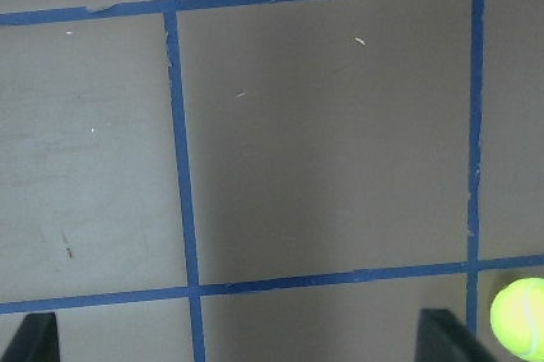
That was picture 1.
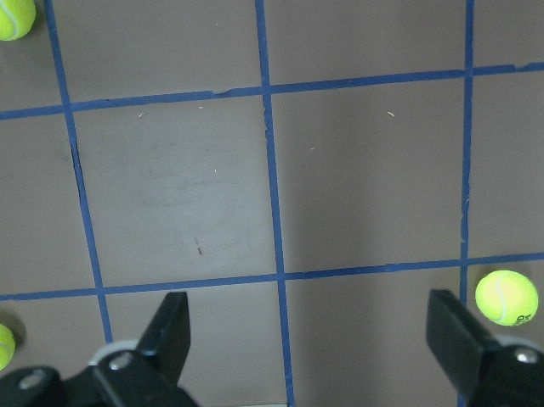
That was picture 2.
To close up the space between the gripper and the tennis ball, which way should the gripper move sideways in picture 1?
right
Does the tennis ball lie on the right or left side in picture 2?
right
